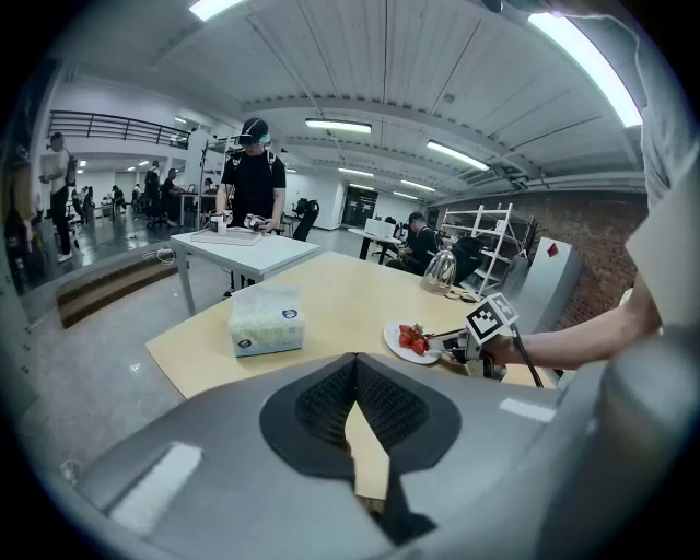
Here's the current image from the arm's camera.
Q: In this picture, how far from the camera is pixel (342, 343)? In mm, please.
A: approximately 349 mm
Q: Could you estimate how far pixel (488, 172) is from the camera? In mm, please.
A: approximately 2527 mm
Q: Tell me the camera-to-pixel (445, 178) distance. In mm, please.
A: approximately 4105 mm
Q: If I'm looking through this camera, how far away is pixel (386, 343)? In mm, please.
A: approximately 377 mm
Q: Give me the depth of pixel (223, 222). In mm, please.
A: approximately 871 mm
